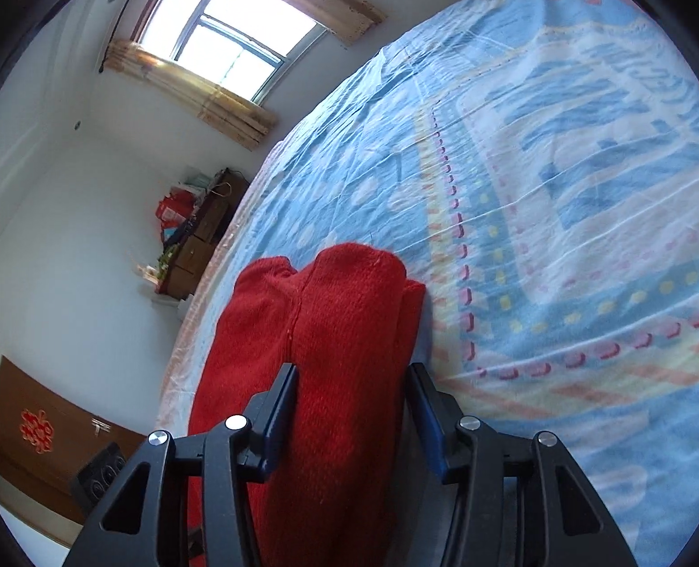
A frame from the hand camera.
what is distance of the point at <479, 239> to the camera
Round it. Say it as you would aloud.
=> twelve centimetres
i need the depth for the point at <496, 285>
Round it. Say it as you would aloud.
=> ten centimetres
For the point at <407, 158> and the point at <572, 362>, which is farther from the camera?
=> the point at <407, 158>
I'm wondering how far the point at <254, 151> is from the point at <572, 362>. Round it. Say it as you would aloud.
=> two hundred fifty-two centimetres
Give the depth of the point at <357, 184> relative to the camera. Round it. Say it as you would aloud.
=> twenty-four centimetres
